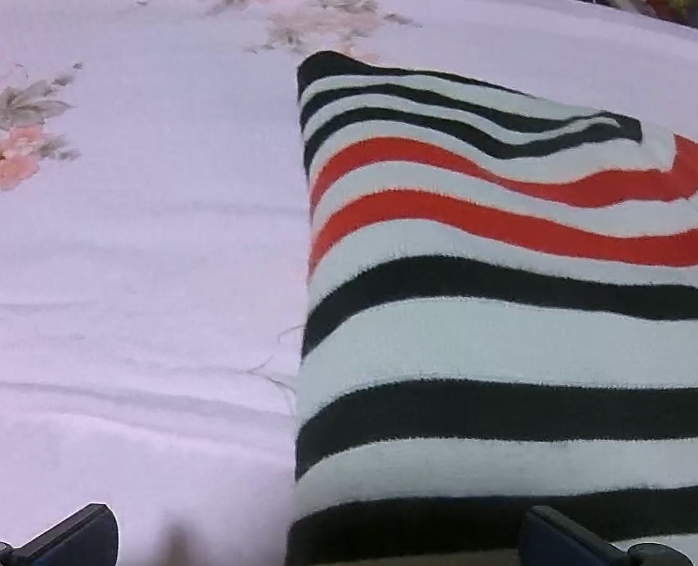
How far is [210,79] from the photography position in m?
0.353

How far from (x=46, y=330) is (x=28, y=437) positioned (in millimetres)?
49

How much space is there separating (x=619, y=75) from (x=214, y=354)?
0.358 meters

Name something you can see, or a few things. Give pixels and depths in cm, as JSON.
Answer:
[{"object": "pale pink floral sheet", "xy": [36, 307], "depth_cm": 23.6}]

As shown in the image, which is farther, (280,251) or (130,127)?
(130,127)

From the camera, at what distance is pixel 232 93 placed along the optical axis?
1.128ft

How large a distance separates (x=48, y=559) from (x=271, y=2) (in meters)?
0.429

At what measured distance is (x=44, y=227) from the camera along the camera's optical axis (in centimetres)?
26.7

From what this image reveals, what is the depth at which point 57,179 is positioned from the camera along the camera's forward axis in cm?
28.9

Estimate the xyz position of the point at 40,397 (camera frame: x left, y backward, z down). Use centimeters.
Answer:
(11.6, -20.6, 4.1)

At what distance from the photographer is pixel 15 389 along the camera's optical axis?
0.682 feet

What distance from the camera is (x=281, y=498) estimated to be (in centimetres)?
18.9

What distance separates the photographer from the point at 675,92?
1.303 ft

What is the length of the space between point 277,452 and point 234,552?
38mm

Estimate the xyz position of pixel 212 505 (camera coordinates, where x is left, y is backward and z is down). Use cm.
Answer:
(4.4, -18.6, 7.2)

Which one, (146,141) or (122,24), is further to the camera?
(122,24)

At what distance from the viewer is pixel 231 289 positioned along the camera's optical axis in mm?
246

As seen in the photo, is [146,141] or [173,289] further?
[146,141]
